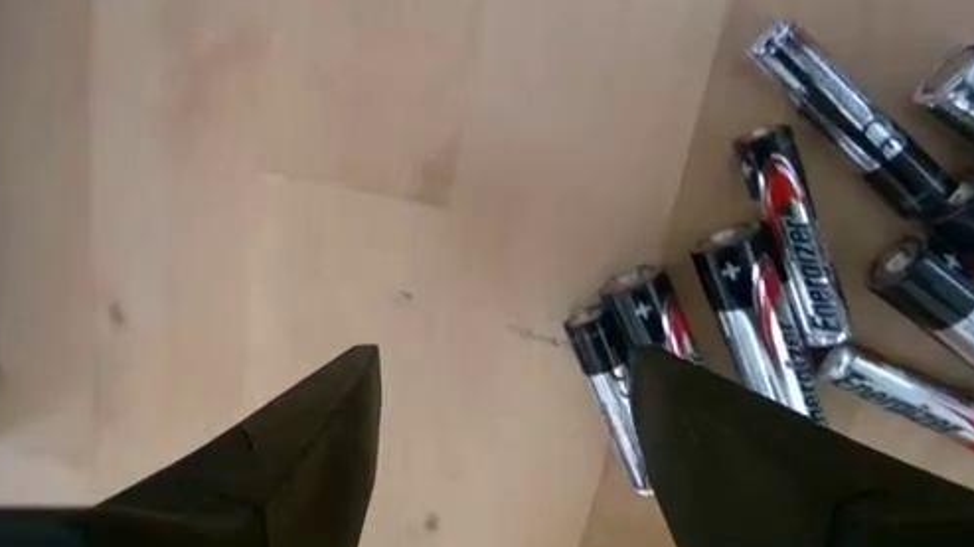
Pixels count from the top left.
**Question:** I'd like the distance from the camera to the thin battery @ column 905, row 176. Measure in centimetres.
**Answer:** 11.1 cm.

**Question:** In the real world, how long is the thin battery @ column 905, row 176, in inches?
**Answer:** 1.7 in.

